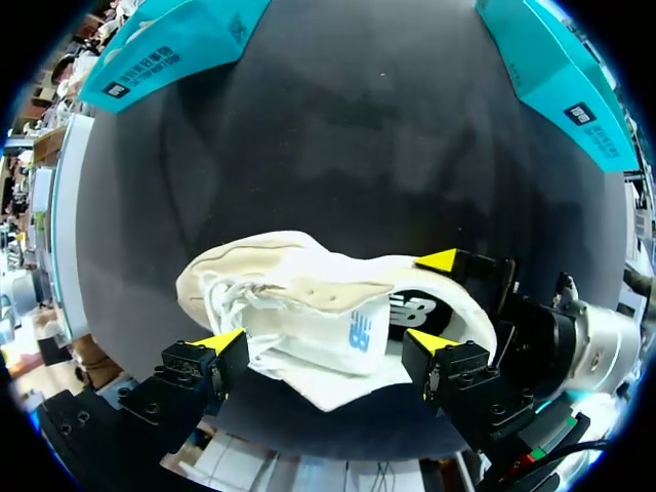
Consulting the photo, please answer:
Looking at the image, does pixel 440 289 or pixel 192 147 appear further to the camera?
pixel 192 147

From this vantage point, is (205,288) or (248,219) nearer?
(205,288)

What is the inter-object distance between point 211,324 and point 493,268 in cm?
24.1

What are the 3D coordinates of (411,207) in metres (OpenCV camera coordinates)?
(0.086, -0.044, 0.204)

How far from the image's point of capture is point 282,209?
0.219 meters

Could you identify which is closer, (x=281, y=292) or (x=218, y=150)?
(x=281, y=292)

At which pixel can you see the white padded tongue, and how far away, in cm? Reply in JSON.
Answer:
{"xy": [344, 326], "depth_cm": 13.1}

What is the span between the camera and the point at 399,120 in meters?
0.193

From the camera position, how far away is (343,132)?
0.664ft

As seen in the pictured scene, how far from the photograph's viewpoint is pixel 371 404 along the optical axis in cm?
23.5

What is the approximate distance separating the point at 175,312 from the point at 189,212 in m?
0.148

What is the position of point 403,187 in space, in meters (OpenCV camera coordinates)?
(0.077, -0.064, 0.203)

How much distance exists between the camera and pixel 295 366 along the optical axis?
13.5cm

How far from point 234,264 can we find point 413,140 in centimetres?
21.3

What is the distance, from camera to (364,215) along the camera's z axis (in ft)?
0.691

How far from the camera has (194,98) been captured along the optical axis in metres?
0.214

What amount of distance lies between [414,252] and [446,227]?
45 mm

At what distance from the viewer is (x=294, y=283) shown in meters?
0.136
